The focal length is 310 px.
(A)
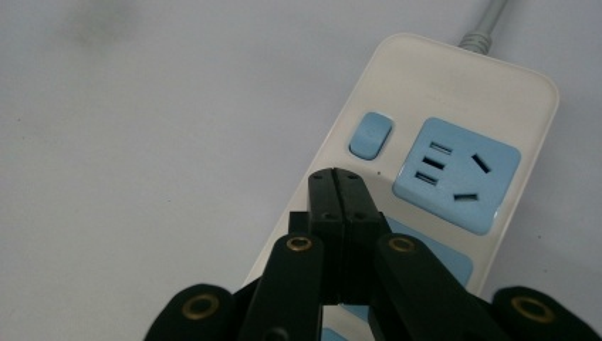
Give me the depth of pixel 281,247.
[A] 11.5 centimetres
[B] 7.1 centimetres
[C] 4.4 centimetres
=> [B]
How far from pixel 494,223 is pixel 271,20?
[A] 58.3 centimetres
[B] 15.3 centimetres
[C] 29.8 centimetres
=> [B]
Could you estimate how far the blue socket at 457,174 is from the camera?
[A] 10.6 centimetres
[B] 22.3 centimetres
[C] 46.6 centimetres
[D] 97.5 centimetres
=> [A]
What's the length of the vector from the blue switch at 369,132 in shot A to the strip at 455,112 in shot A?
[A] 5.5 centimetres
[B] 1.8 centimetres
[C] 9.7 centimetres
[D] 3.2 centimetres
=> [D]
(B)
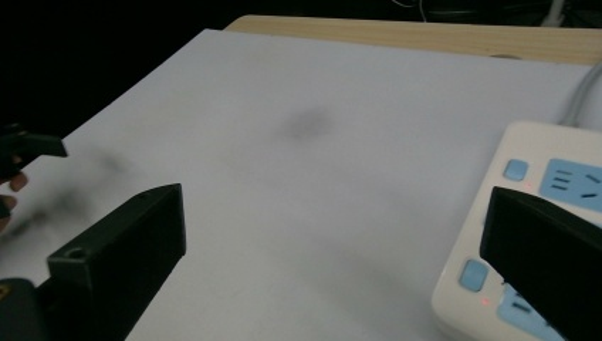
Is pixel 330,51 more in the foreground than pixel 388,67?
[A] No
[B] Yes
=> [A]
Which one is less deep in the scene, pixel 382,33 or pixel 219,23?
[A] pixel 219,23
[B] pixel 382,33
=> [B]
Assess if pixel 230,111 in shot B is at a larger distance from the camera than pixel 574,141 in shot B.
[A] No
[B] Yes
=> [B]
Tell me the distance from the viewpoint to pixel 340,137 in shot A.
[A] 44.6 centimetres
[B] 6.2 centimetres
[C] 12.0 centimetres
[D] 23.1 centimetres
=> [C]
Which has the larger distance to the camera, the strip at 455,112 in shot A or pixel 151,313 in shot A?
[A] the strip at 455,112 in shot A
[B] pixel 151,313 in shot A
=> [B]
